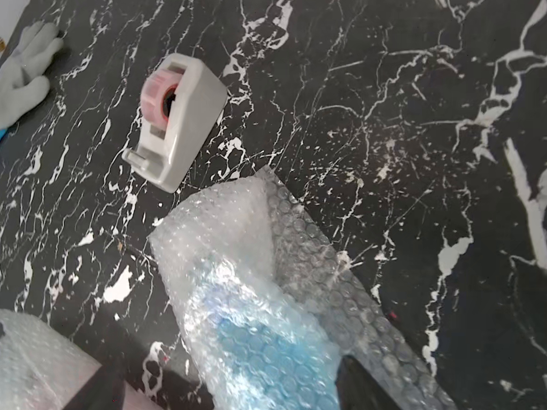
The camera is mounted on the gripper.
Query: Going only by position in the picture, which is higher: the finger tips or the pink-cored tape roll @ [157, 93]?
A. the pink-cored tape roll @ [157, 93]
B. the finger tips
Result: A. the pink-cored tape roll @ [157, 93]
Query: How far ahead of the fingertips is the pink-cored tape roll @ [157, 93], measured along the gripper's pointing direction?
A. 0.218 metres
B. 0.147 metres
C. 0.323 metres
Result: A. 0.218 metres
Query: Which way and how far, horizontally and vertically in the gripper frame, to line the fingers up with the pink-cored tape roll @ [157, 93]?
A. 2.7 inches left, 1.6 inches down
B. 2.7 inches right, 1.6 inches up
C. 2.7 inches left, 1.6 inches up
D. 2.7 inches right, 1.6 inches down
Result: C. 2.7 inches left, 1.6 inches up
